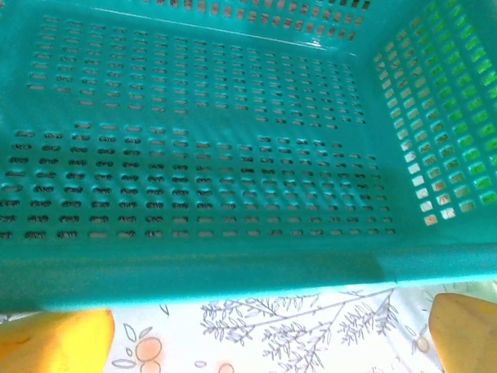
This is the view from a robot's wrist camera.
> How distant is the teal basket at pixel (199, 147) from the gripper fingertips?
A: 150 mm B: 265 mm C: 85 mm D: 466 mm
A: 150 mm
